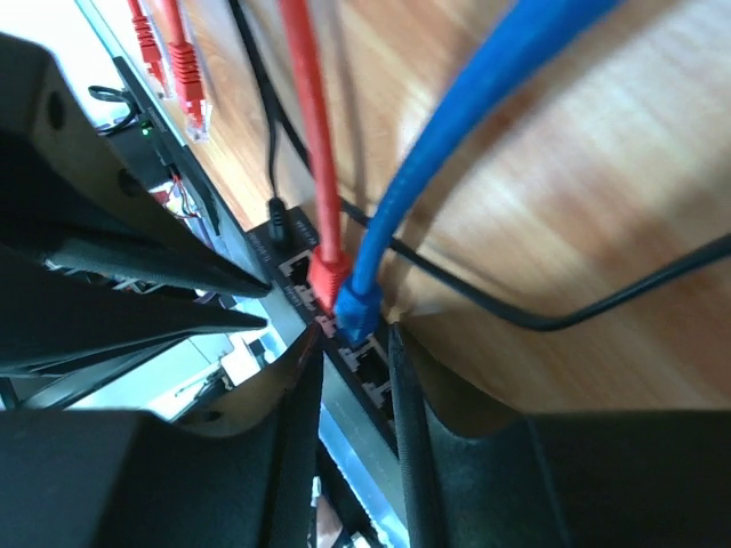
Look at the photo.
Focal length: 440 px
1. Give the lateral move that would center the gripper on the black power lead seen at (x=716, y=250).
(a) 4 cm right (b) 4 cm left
(a) 4 cm right
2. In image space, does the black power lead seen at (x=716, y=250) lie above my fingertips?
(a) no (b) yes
(b) yes
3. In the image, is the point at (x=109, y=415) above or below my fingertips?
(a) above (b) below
(b) below
